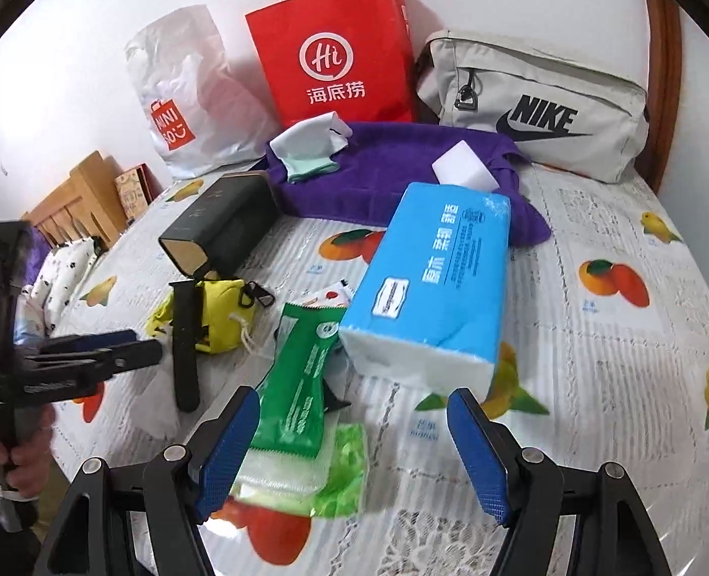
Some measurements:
In camera coordinates, the surface at (439, 228) has a depth of 8 inches.
Ranking the surface at (341, 554) and the surface at (284, 176) by depth, the farther comes out as the surface at (284, 176).
The range from the camera to the surface at (307, 497) is 5 inches.
